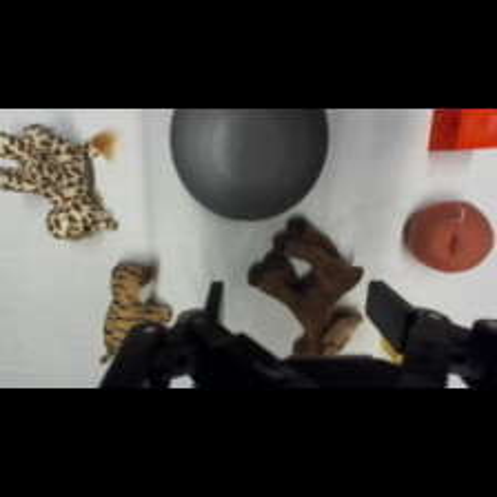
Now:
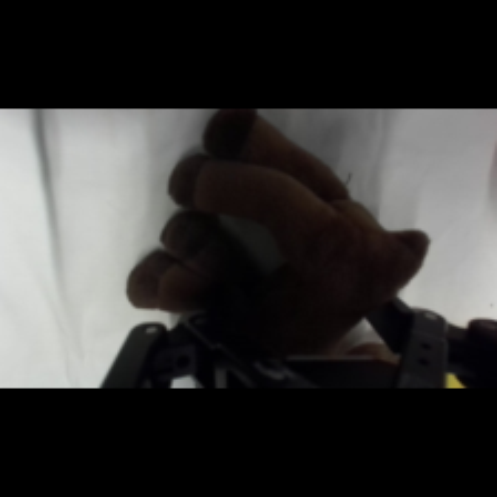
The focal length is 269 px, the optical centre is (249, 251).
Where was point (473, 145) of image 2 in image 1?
[390, 231]
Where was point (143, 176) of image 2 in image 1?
[258, 239]
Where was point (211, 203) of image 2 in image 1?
[289, 255]
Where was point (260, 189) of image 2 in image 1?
[306, 253]
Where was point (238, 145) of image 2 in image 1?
[298, 235]
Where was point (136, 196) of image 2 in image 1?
[254, 246]
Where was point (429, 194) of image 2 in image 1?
[372, 249]
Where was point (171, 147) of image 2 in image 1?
[270, 229]
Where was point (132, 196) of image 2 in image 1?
[253, 246]
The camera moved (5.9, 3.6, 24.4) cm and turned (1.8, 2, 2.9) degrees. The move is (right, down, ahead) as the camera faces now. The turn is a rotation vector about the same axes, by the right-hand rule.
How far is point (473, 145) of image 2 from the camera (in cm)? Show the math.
In image 1: (390, 231)
Lens distortion: small
Corrected for the turn = (390, 231) rotated by (-1.8, -2, -2.9) degrees = (377, 233)
Shift in x = 377 - 473 = -96 px
Pixels from centre = 377 - 249 = 128 px
Depth = (focal length * move right - pixels from centre * move ahead) / shift = (269 * 5.9 - 128 * 24.4) / (-96) = (1587.1 - 3123.2) / (-96) = -1536.1 / (-96) = 16.0 cm
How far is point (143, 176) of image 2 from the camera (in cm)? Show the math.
In image 1: (258, 239)
Lens distortion: small
Corrected for the turn = (258, 239) rotated by (-1.8, -2, -2.9) degrees = (248, 247)
Shift in x = 248 - 143 = 105 px
Pixels from centre = 248 - 249 = -1 px
Depth = (focal length * move right - pixels from centre * move ahead) / shift = (269 * 5.9 - (-1) * 24.4) / 105 = (1587.1 - (-24.4)) / 105 = 1611.5 / 105 = 15.3 cm
